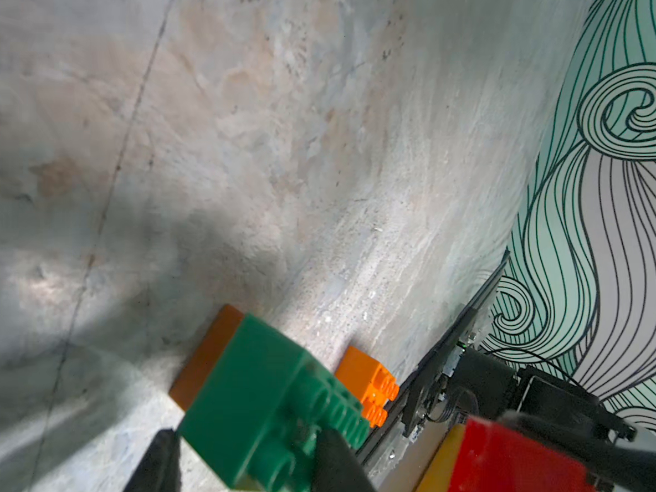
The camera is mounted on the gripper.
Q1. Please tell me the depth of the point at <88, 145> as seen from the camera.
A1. around 6.4 centimeters

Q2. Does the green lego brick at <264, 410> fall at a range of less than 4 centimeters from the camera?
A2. no

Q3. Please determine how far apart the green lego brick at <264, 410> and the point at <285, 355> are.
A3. around 1.3 centimeters

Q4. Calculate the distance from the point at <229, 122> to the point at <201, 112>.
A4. around 1.0 centimeters

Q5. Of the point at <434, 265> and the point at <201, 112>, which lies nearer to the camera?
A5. the point at <201, 112>

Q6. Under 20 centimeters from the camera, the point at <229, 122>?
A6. yes

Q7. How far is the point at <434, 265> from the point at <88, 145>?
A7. around 29.1 centimeters

